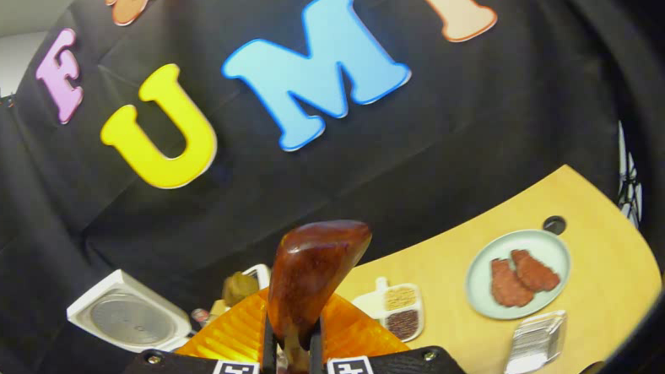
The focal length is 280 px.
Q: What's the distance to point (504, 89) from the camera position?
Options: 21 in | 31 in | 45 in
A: 21 in
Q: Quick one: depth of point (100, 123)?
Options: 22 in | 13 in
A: 22 in
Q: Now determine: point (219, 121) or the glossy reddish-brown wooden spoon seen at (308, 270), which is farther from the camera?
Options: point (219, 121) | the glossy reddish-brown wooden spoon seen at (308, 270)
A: point (219, 121)
